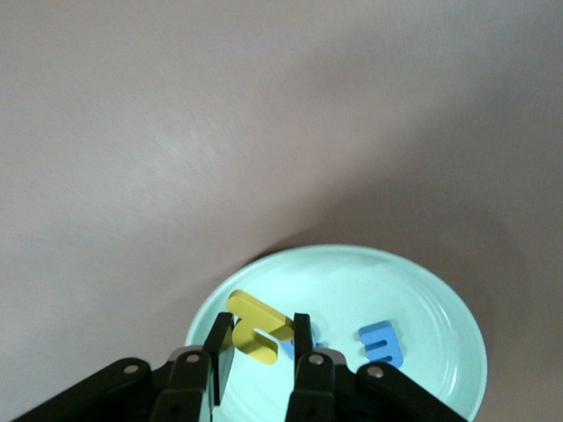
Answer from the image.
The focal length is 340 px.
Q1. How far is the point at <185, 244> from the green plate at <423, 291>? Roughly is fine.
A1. The distance is about 0.16 meters.

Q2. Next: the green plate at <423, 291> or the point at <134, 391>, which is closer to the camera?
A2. The point at <134, 391> sits closer.

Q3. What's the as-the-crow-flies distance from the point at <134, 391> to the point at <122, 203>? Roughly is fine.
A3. About 0.15 meters.

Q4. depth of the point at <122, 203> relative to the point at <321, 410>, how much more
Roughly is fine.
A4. That's about 0.14 meters.

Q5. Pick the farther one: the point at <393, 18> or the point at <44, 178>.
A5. The point at <44, 178> sits farther back.

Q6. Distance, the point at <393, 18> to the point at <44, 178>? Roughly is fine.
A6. They're about 0.24 meters apart.

